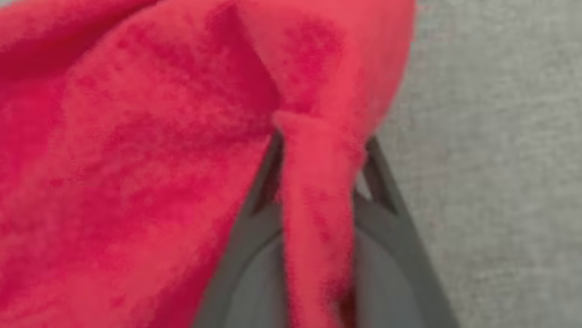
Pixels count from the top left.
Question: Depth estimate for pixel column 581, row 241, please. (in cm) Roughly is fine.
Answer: Approximately 13 centimeters.

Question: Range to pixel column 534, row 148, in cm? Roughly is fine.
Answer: The camera is 14 centimeters from pixel column 534, row 148.

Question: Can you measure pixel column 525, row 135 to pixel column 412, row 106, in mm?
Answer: That's roughly 30 millimeters.

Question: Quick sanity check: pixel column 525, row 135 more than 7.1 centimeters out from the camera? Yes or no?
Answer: yes

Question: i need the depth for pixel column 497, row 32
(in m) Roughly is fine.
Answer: Estimated at 0.16 meters.

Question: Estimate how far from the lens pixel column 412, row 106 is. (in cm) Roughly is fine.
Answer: I'd say 15 centimeters.

